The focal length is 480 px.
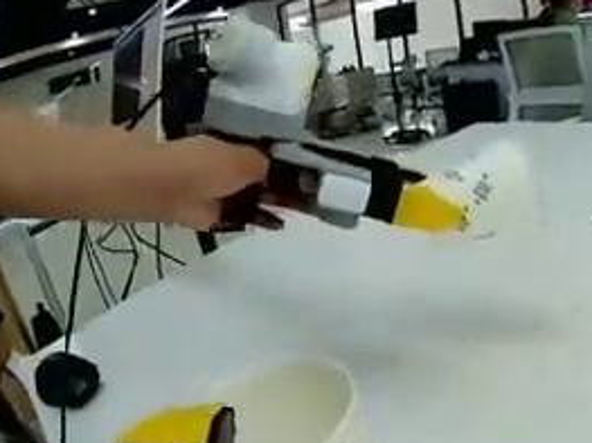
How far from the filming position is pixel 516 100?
7.103 ft

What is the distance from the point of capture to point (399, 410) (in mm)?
321

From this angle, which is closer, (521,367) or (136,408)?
(521,367)

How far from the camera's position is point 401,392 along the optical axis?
338 millimetres

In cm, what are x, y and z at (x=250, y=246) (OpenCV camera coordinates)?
(-7.0, 3.8, 73.1)

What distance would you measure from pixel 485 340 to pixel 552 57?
2013 mm

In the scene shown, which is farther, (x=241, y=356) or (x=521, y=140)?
(x=521, y=140)

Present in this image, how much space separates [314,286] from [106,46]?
6.418 meters

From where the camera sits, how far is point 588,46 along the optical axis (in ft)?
4.233

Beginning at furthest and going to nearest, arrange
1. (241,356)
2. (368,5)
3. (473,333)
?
(368,5)
(241,356)
(473,333)

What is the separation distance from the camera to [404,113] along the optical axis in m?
5.230

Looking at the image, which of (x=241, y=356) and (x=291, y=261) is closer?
(x=241, y=356)

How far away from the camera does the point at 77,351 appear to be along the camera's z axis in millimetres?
543

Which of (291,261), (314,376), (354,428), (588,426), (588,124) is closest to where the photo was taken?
(354,428)

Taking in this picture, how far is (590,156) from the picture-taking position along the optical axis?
2.395 feet

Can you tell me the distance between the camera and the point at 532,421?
0.862ft

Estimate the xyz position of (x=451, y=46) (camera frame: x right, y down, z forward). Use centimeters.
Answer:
(177.6, -212.5, 520.3)

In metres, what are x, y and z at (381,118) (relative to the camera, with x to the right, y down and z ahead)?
(0.972, -1.204, 5.382)

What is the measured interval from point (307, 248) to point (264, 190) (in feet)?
1.093

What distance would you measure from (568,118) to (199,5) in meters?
5.614

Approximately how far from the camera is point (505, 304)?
0.400 meters

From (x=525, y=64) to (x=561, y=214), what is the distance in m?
1.824

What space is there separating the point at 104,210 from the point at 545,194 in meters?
0.588
